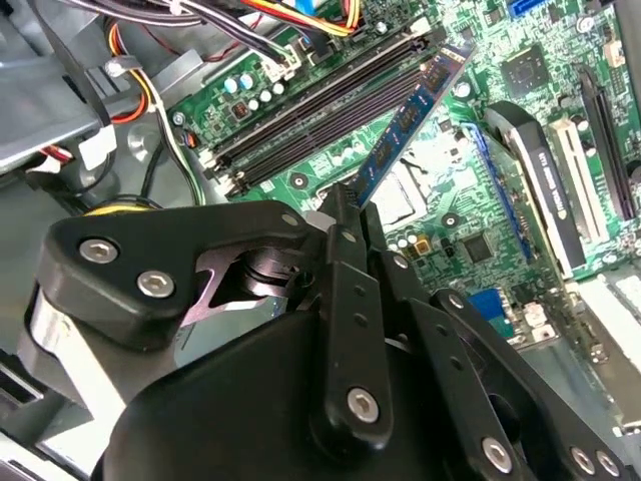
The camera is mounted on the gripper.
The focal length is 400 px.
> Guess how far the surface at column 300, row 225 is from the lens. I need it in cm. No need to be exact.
12
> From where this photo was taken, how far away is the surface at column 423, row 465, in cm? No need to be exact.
7
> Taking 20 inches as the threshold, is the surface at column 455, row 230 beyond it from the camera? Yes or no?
No.
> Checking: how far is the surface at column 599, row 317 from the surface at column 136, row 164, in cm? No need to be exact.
33
